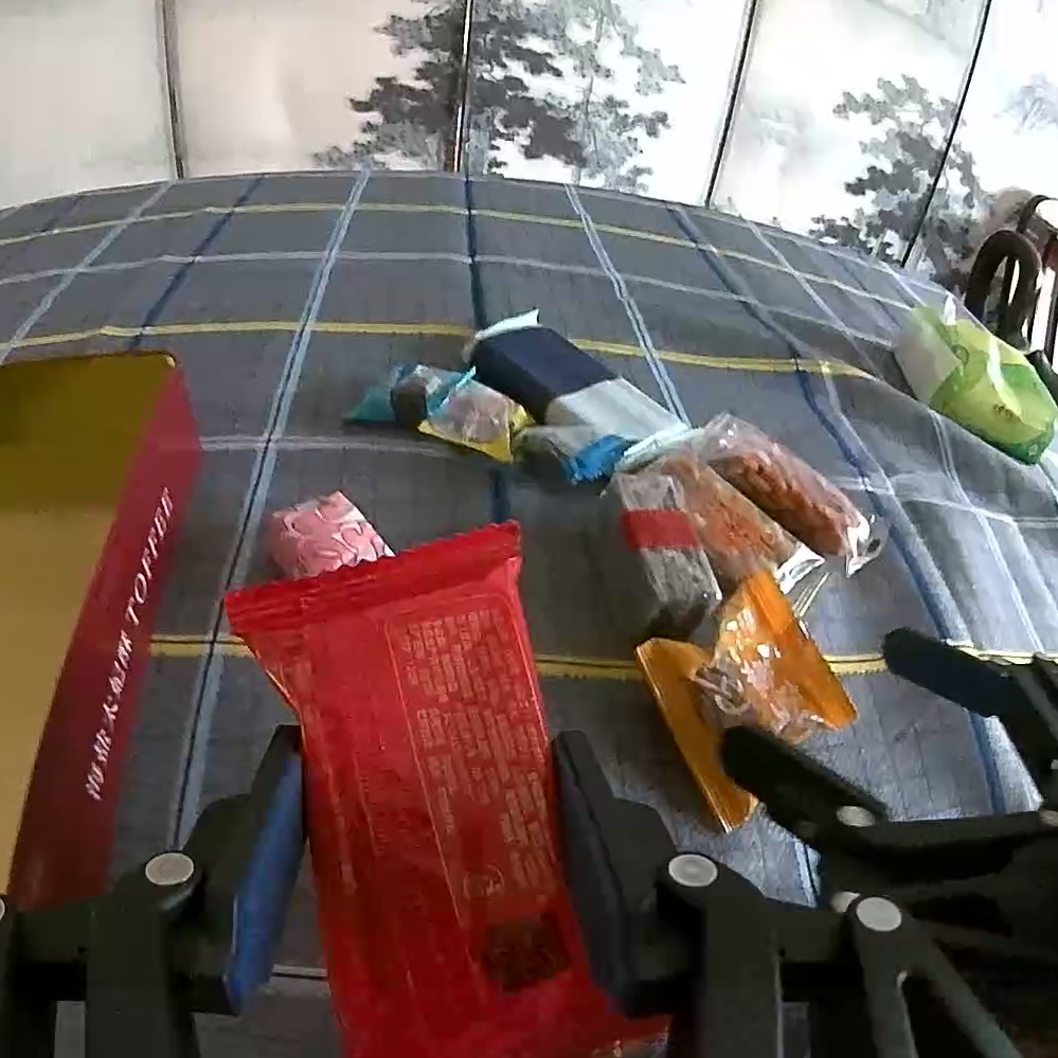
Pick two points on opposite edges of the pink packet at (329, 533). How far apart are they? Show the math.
Actual size ~ 3.9 cm
Opposite edges: (266, 552), (370, 522)
Size in the image = sqrt((370 - 266)**2 + (552 - 522)**2) = 108 px
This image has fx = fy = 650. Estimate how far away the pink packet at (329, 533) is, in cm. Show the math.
Depth = focal length * actual size / size in the image = 650 * 3.9 / 108 = 23.5 cm
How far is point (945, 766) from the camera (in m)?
0.199
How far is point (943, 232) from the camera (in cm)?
92.9
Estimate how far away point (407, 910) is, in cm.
9.9
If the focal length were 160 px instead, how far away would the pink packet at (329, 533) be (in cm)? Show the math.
Depth = focal length * actual size / size in the image = 160 * 3.9 / 108 = 5.8 cm
